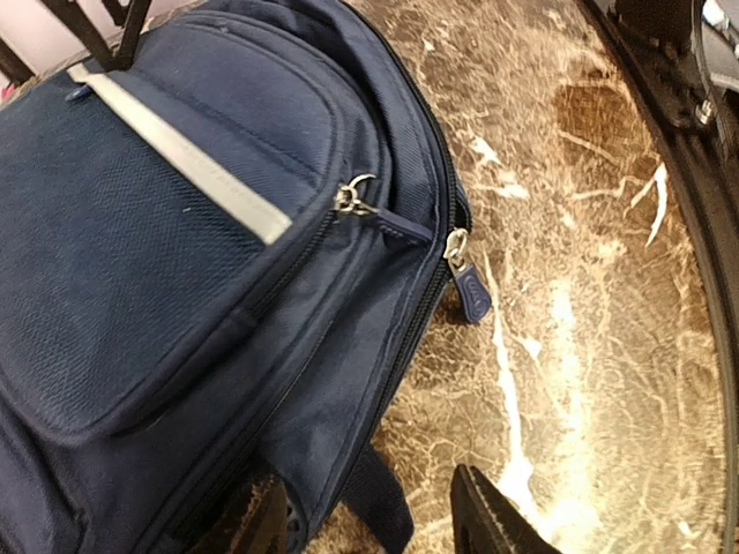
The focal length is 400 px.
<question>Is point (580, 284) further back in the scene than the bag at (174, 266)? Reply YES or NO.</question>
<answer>YES</answer>
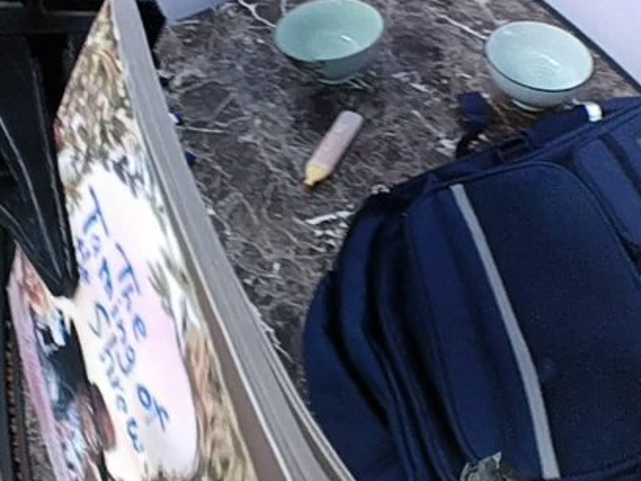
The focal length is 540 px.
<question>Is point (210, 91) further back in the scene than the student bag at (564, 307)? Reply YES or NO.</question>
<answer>YES</answer>
